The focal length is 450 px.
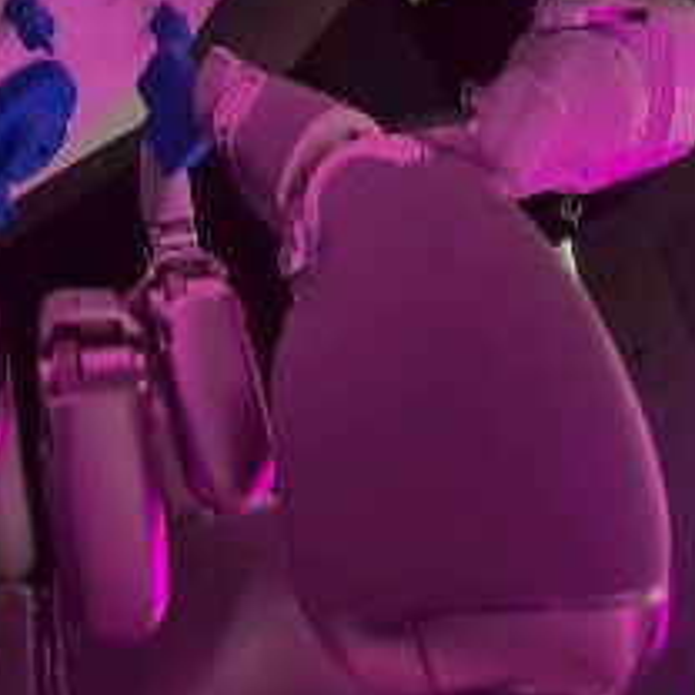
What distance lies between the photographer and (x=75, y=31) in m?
0.154

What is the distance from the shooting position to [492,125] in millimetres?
232

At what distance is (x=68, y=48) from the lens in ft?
0.522

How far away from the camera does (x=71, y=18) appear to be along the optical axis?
0.144 metres

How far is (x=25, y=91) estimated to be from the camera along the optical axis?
0.141m

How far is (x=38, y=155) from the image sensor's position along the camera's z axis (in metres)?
0.172
